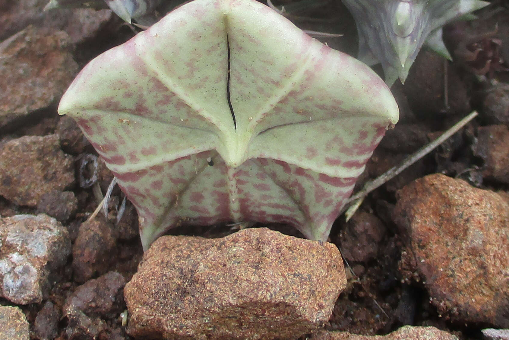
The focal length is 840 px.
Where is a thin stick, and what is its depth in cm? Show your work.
Location: (403, 165)
Opposite edges: (345, 211), (476, 112)
Apparent size = √((476 − 345)² + (211 − 112)²) = 164 px
Actual size ≈ 2.9 cm
Depth = focal length × actual size ÷ apparent size = 840 × 2.9 ÷ 164 = 14.9 cm
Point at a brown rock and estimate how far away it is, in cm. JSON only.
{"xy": [464, 249], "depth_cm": 13.3}
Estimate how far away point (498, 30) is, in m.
0.17
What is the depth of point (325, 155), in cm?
12.6
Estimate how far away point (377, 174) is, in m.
0.15
